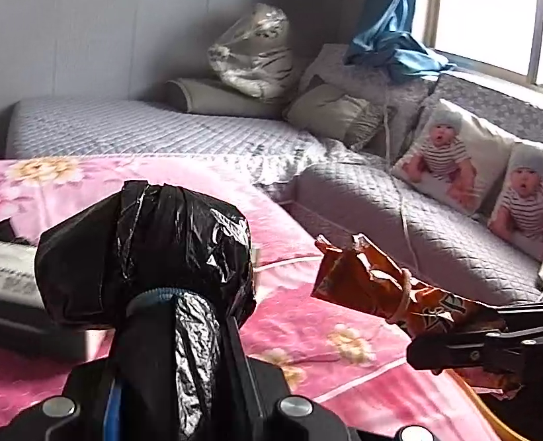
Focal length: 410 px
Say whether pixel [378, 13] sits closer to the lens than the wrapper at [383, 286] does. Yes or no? No
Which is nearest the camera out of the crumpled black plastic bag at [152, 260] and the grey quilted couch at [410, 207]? I'd say the crumpled black plastic bag.
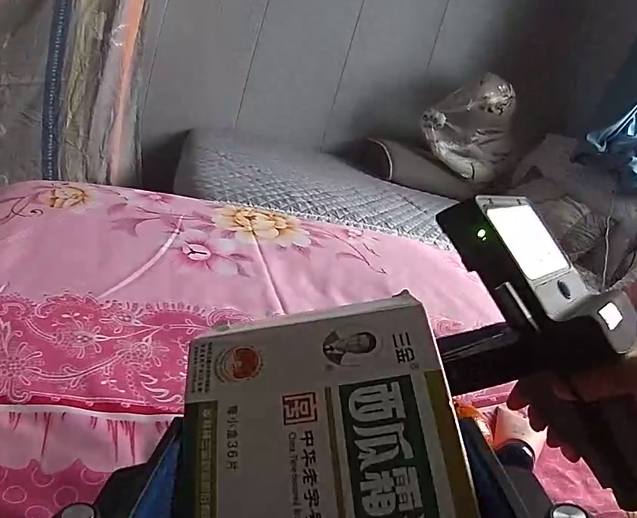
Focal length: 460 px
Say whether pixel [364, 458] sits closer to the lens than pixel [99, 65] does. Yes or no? Yes
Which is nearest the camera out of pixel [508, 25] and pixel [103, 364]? I'd say pixel [103, 364].
